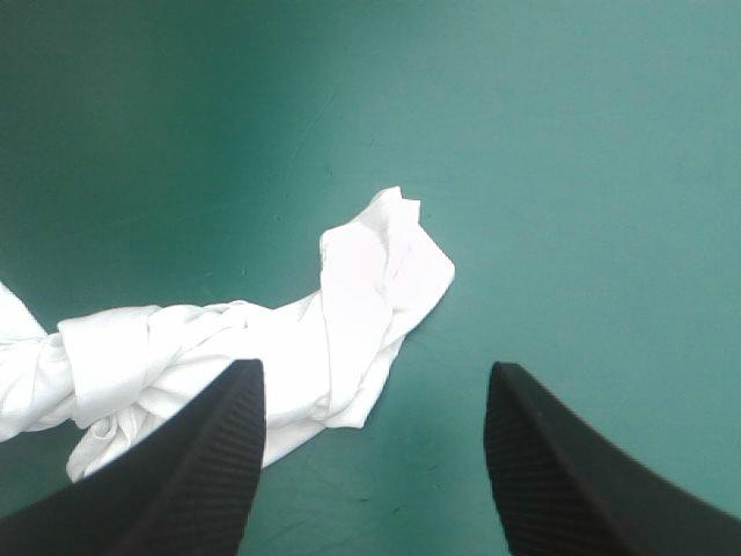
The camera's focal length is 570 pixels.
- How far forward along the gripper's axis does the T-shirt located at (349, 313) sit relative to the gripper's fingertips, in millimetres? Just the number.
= 199
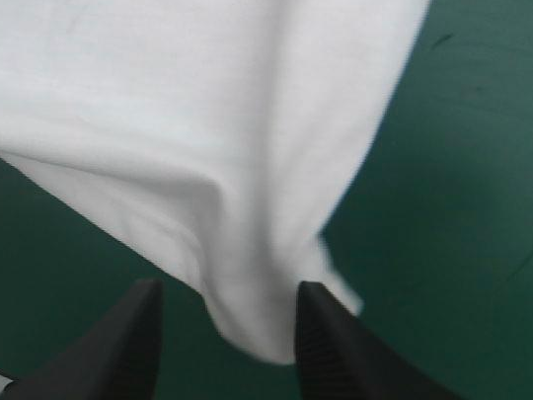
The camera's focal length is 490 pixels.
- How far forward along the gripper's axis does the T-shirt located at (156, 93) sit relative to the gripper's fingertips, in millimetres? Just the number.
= 57
